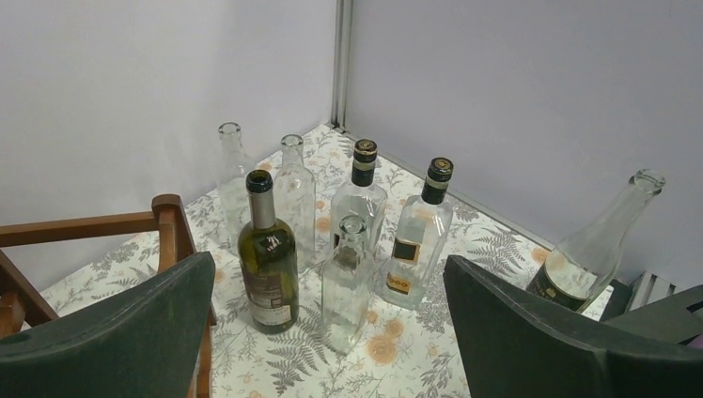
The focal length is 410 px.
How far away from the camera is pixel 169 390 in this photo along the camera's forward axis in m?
0.105

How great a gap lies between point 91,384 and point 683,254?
87.6cm

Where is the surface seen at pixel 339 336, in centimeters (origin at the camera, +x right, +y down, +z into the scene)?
(-1.7, 19.5, 56.4)

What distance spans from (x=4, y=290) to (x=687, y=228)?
984 millimetres

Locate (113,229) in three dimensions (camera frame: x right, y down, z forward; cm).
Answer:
(-26.3, 3.4, 43.2)

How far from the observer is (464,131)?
0.848 m

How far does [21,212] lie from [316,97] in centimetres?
62.0

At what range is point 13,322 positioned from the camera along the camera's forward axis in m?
0.449

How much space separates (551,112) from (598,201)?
0.187 metres

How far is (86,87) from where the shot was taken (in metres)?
0.545

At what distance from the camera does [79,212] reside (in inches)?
24.64

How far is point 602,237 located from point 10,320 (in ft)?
2.359

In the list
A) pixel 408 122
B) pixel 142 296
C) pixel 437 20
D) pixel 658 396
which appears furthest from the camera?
pixel 408 122

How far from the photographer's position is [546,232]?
0.845 m

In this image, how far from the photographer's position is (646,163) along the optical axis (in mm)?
663

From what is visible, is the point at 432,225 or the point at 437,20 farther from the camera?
the point at 437,20

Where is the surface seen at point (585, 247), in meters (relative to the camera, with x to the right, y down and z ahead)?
(0.303, 0.063, 0.530)

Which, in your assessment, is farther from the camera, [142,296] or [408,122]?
[408,122]

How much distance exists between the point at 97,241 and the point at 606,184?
89.0 cm

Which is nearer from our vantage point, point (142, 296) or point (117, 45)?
point (142, 296)

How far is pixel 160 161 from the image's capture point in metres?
0.701

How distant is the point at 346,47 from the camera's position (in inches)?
36.07

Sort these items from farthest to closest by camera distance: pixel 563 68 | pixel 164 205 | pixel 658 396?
pixel 563 68
pixel 164 205
pixel 658 396
